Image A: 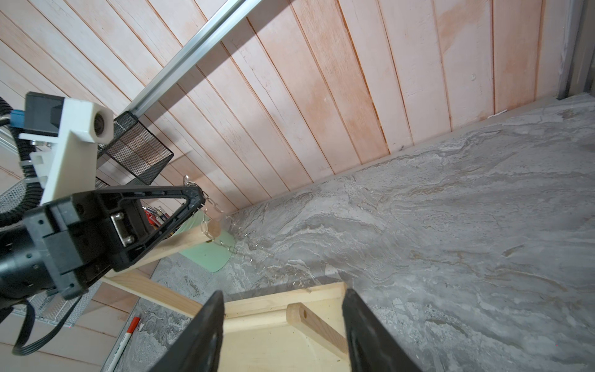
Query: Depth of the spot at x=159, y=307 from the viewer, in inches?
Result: 24.2
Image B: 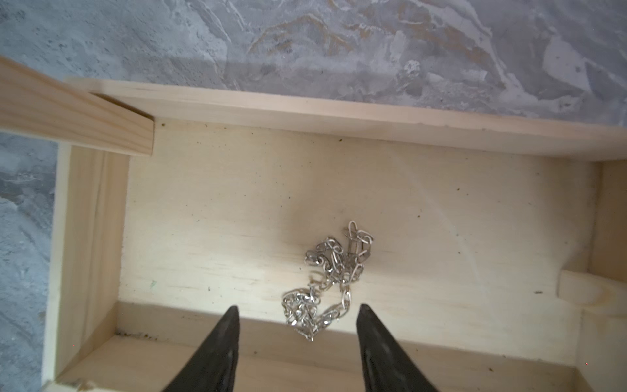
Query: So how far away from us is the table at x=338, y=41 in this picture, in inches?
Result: 5.4
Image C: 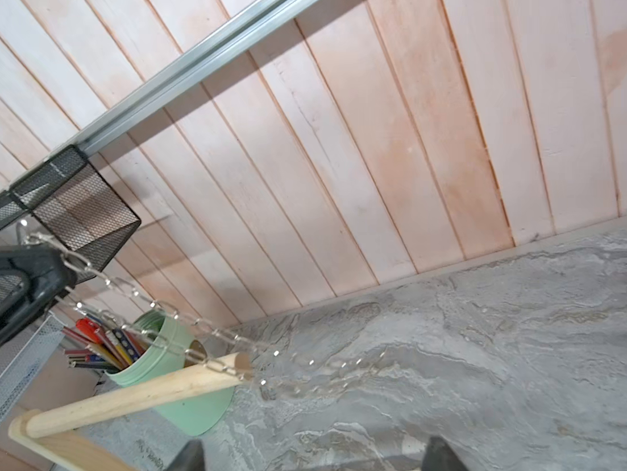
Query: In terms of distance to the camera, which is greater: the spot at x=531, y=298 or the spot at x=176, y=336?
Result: spot at x=176, y=336
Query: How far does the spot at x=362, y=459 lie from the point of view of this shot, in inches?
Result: 16.3
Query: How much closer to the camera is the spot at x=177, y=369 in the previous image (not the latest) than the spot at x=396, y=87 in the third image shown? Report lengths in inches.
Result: 12.2
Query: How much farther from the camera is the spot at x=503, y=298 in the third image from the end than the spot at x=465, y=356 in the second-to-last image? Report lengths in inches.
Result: 4.1
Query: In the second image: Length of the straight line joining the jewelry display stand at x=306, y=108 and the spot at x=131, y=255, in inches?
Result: 5.6
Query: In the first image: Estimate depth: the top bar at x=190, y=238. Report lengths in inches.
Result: 8.7
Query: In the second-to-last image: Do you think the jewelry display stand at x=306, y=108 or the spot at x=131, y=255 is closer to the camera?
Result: jewelry display stand at x=306, y=108
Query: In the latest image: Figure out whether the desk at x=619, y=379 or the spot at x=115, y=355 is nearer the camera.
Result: desk at x=619, y=379
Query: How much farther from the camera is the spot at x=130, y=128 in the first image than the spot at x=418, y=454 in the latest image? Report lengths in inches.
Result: 3.4
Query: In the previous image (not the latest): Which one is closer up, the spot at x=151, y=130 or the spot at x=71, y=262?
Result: spot at x=71, y=262
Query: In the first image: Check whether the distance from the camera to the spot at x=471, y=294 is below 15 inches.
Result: Yes
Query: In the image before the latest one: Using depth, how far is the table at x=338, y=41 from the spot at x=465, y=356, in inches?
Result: 7.7
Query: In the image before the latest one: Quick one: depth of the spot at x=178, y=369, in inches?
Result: 4.9
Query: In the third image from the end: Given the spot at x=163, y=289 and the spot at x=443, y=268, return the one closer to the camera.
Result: spot at x=443, y=268
